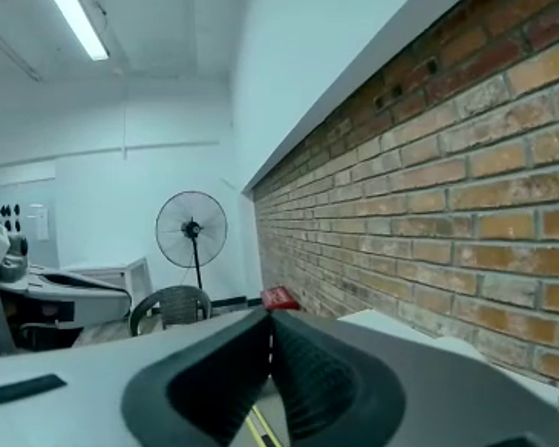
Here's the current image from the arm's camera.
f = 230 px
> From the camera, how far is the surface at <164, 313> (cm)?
About 140.6 centimetres.
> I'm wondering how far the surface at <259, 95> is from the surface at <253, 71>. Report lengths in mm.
Looks like 268 millimetres.
